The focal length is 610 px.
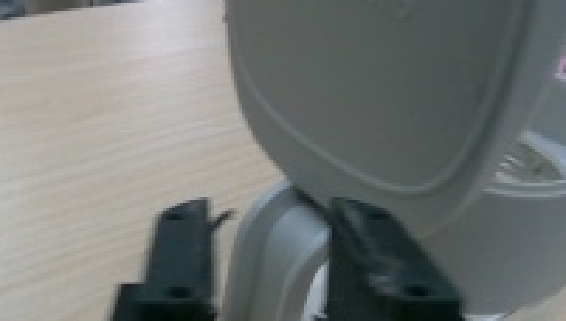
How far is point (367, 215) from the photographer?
97mm

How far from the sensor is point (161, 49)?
450mm

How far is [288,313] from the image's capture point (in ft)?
0.453

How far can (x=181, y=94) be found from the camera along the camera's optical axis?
39.0cm

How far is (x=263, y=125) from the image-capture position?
147mm

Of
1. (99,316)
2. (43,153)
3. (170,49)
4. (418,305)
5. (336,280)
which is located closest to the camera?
(418,305)

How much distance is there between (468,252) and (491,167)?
4.1 centimetres

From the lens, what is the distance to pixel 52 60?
41.3cm

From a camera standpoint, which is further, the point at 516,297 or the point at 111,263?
the point at 111,263

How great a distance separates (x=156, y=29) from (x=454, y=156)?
412mm

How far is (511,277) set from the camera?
0.146 m

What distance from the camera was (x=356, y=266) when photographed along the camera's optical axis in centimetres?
8.6

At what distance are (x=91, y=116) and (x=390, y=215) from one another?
28.6 cm

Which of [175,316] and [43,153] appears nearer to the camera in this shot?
[175,316]

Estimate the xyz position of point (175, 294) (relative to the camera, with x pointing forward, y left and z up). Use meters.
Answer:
(0.080, 0.014, -0.018)

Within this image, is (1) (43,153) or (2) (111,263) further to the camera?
(1) (43,153)

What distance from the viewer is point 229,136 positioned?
35.0cm

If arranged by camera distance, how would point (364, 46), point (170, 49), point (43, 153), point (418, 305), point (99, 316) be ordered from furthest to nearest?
point (170, 49) > point (43, 153) > point (99, 316) > point (364, 46) > point (418, 305)

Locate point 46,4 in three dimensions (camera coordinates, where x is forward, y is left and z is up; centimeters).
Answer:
(189.3, 74.5, 49.1)

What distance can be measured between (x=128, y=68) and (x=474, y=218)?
1.063ft

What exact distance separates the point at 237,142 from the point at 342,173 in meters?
0.232

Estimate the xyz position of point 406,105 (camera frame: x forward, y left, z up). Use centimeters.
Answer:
(11.1, -2.1, 0.9)

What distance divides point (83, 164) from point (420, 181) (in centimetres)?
23.9
